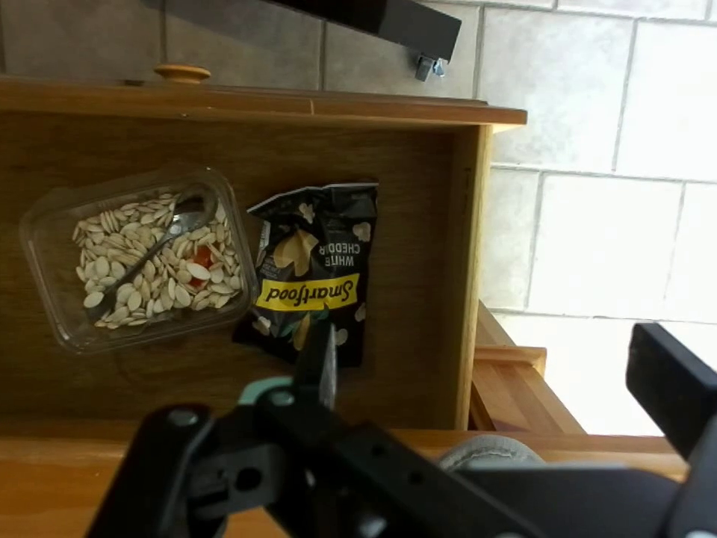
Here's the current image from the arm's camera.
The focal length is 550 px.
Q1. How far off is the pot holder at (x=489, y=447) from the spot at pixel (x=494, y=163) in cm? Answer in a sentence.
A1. From the spot at pixel (x=494, y=163) to the pot holder at (x=489, y=447) it is 94.7 centimeters.

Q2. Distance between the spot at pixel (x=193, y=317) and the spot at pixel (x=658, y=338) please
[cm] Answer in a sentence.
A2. As the crow flies, the spot at pixel (x=193, y=317) to the spot at pixel (x=658, y=338) is 43.6 centimeters.

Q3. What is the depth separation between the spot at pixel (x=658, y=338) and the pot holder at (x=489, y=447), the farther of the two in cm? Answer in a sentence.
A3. The range offset of the pot holder at (x=489, y=447) beyond the spot at pixel (x=658, y=338) is 15.7 centimeters.

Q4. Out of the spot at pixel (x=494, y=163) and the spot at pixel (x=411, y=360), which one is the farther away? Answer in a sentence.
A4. Checking the spot at pixel (x=494, y=163) against the spot at pixel (x=411, y=360), the farther from the camera turns out to be the spot at pixel (x=494, y=163).

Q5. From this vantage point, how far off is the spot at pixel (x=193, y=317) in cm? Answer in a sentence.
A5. Looking through the camera, the spot at pixel (x=193, y=317) is about 51.0 centimeters away.

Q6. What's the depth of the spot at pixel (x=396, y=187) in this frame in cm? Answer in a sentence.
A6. The distance between the lens and the spot at pixel (x=396, y=187) is 53.5 centimeters.

